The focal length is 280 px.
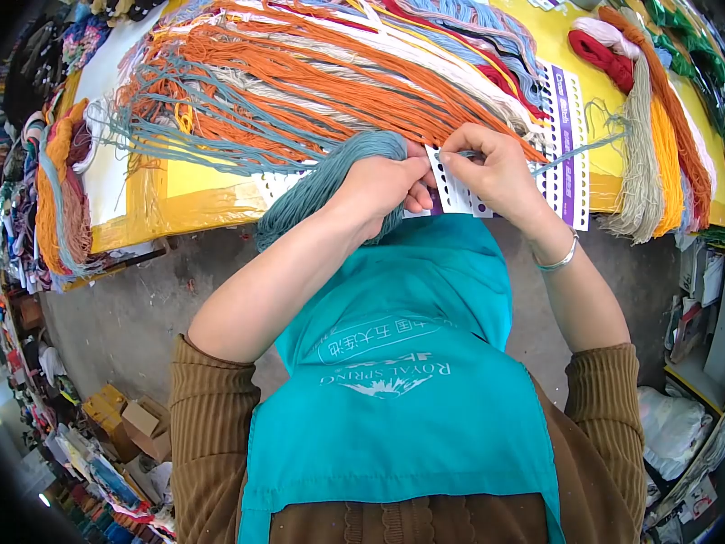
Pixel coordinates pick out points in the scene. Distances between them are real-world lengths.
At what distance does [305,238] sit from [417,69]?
23.0cm

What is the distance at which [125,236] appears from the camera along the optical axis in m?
0.381

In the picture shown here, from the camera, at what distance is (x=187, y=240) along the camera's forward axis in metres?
1.115

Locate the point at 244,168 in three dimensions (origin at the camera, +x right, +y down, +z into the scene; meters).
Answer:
(-0.160, -0.137, 0.332)

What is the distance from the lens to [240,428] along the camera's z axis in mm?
210

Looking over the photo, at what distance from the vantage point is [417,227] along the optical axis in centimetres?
45.5

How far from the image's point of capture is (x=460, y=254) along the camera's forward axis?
43.0 cm

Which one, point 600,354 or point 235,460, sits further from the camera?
point 600,354

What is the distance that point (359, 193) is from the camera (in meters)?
0.232

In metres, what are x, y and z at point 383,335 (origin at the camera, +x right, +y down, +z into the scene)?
(0.021, 0.066, 0.282)

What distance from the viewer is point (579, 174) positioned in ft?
0.903

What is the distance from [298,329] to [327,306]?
0.072 m

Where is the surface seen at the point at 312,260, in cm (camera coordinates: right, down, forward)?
(-4.3, -1.0, 23.5)

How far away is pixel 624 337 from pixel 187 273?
1492 millimetres

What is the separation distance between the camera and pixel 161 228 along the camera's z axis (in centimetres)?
37.2

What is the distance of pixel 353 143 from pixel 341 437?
0.824 ft

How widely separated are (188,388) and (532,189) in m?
0.382

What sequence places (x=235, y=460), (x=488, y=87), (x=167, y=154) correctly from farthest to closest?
(x=167, y=154)
(x=488, y=87)
(x=235, y=460)

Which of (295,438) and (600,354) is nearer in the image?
(295,438)

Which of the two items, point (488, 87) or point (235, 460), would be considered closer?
point (235, 460)

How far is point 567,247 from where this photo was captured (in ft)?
0.753

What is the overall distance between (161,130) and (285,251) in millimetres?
354

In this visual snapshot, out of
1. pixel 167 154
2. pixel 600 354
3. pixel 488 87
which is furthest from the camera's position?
pixel 167 154
